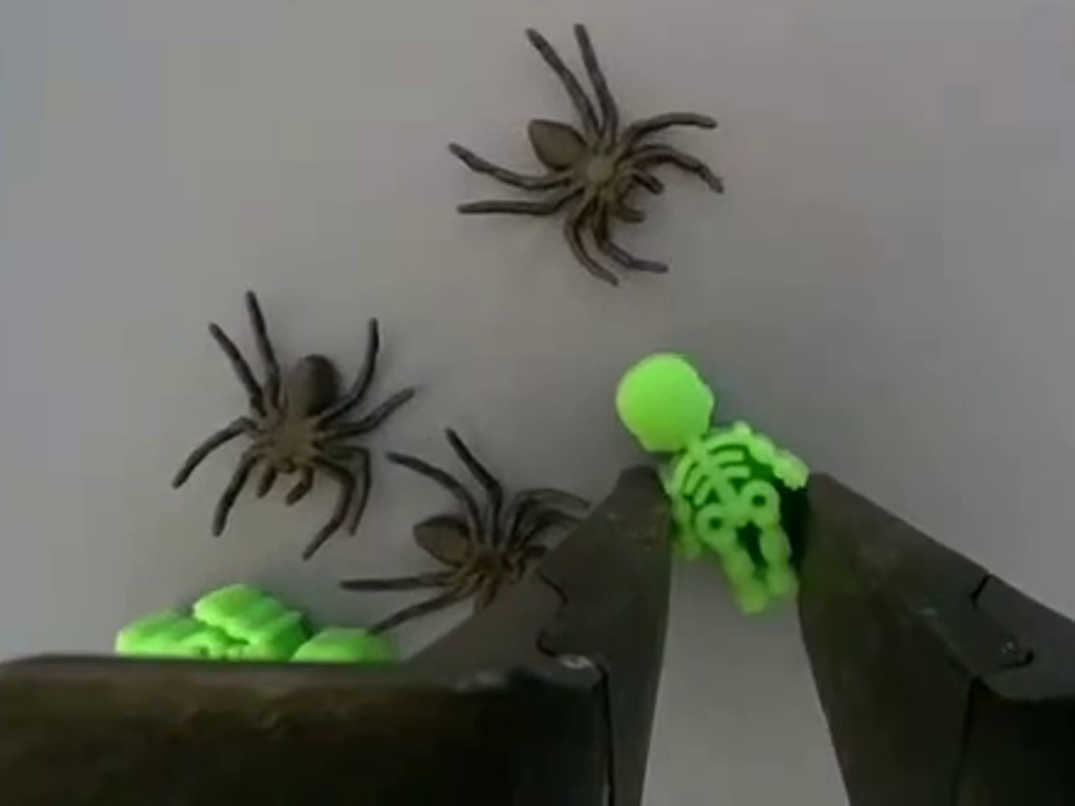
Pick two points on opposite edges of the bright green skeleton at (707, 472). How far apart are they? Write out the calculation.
Physical span: about 2.9 cm
Opposite edges: (619, 388), (790, 552)
Apparent span = sqrt((790 - 619)^2 + (552 - 388)^2) = 237 px
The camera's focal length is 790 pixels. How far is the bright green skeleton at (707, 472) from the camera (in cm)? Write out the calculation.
Depth = focal length * physical span / apparent span = 790 * 2.9 / 237 = 9.7 cm
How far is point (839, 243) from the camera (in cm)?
10.2
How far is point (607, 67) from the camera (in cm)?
10.3
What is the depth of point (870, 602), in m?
0.074
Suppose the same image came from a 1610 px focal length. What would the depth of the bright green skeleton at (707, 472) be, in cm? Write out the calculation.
Depth = focal length * physical span / apparent span = 1610 * 2.9 / 237 = 19.7 cm
